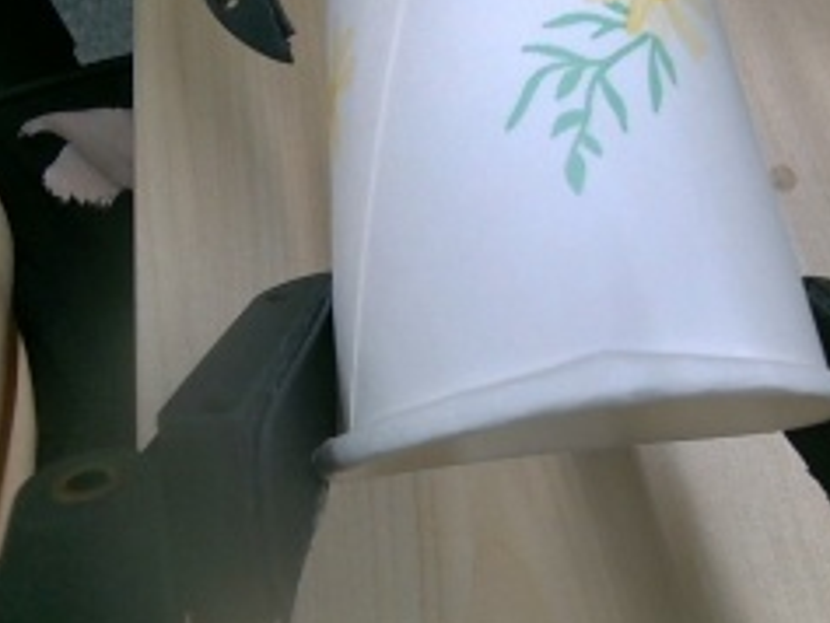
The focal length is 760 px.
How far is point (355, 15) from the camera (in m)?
0.074
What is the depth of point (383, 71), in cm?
7.0
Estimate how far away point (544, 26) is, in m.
0.065
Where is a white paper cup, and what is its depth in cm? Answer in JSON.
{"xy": [576, 309], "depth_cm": 5.8}
